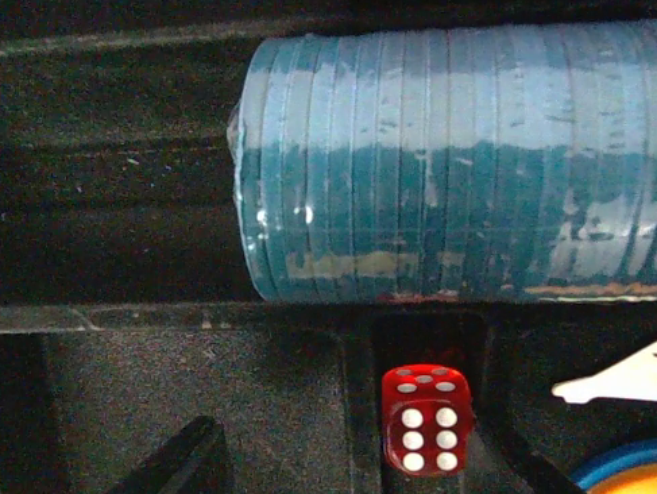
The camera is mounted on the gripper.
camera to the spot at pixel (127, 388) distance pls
116 millimetres
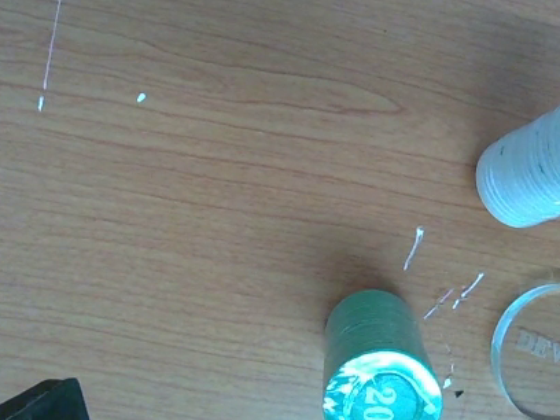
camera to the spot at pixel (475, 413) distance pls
221 millimetres
